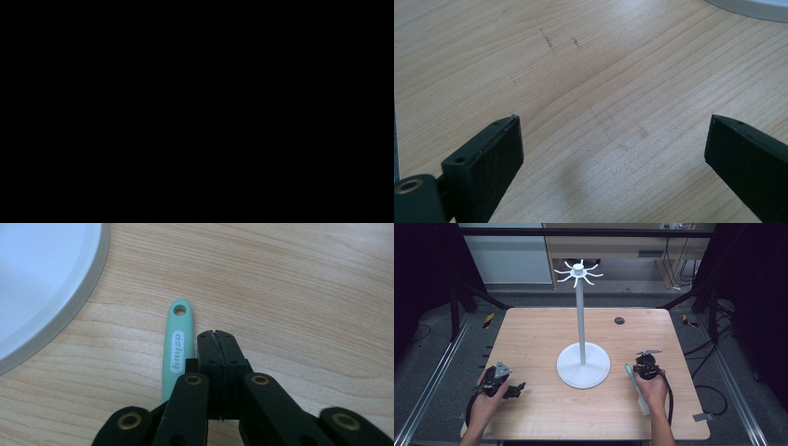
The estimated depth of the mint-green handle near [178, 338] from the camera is 4.6 inches.
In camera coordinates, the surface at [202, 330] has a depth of 4.9 inches.
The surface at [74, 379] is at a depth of 4.7 inches.
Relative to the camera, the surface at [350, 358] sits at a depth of 4.5 inches.
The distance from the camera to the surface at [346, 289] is 5.1 inches.
